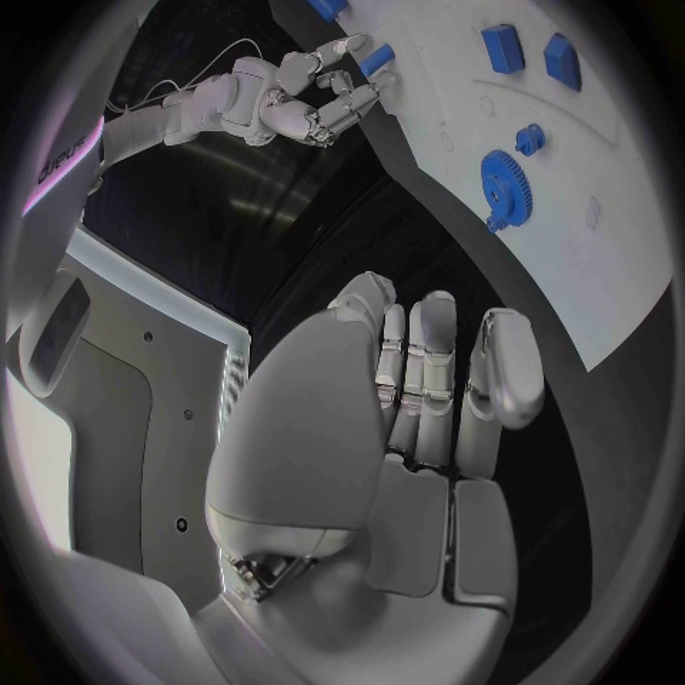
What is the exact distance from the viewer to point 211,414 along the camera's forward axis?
1172mm

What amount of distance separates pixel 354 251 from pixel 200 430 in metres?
1.407

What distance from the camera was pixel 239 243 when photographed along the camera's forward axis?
41.88 inches

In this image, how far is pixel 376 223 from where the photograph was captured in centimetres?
88.8

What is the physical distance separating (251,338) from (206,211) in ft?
3.002

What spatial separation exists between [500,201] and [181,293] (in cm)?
173.4

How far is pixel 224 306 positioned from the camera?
1400mm

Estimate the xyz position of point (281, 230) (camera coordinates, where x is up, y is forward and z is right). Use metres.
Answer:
(0.563, 1.075, -0.389)

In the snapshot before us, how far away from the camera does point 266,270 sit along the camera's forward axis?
1269mm

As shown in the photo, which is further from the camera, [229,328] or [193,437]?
[229,328]

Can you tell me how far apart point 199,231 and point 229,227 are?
20.7 cm

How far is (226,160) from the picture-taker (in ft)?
2.251

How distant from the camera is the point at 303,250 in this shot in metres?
1.205

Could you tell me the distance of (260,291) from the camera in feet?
4.516

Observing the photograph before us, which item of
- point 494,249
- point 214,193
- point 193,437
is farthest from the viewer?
point 193,437

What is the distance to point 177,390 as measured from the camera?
1001mm

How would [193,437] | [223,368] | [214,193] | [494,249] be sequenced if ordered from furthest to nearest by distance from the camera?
[223,368], [193,437], [214,193], [494,249]

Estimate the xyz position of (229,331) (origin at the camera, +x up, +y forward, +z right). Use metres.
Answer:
(0.072, 1.408, -0.954)

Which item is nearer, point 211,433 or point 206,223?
point 206,223

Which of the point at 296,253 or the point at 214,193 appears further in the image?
the point at 296,253

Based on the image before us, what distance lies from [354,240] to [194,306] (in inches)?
49.46

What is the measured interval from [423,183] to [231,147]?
3.099 ft

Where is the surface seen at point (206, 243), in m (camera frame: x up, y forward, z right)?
(0.517, 0.983, -0.896)
